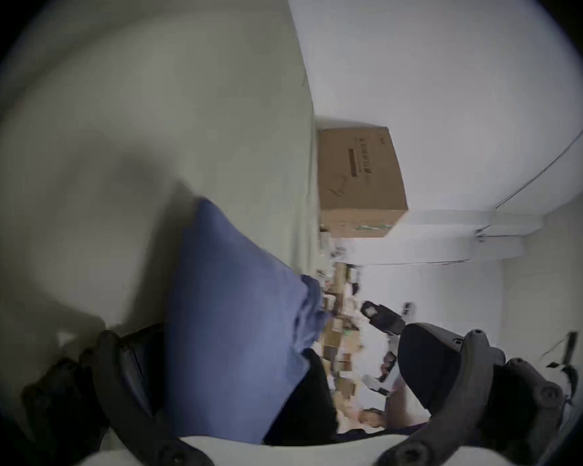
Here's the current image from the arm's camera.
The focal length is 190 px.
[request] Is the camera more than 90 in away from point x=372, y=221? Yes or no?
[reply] no
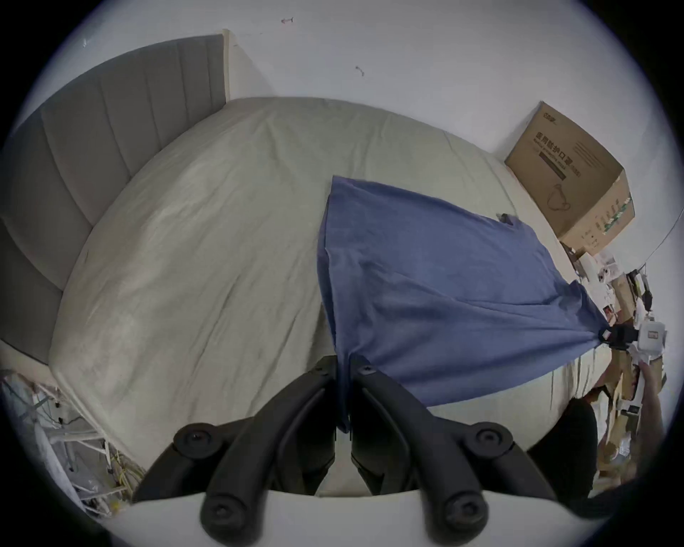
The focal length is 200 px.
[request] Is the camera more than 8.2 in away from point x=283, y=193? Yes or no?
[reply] yes
